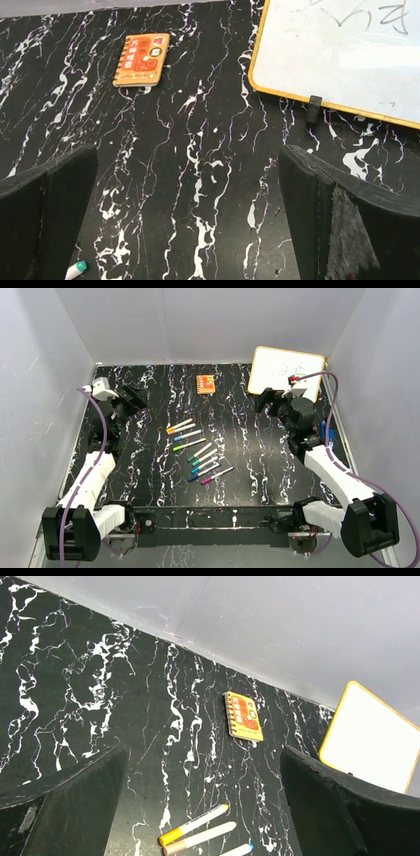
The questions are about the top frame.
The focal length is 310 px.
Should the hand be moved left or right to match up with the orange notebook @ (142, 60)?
left
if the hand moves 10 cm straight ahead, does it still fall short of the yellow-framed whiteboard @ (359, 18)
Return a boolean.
true
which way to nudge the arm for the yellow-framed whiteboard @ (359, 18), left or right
right
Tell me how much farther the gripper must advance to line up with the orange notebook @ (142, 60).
30.9 cm
